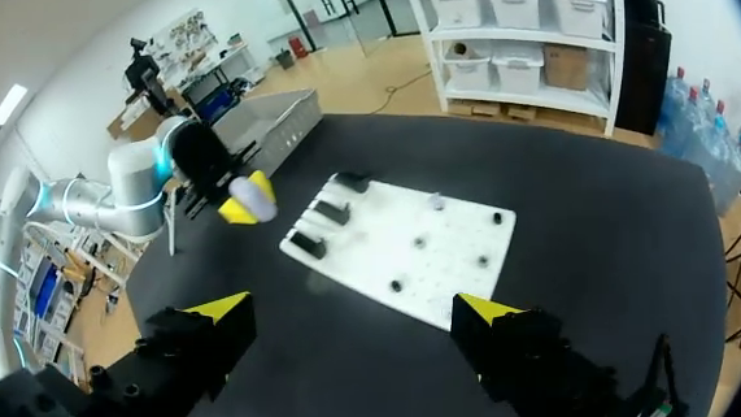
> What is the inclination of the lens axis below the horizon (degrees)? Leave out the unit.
46
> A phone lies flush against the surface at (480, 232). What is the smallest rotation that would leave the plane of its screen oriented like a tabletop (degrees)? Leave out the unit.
1
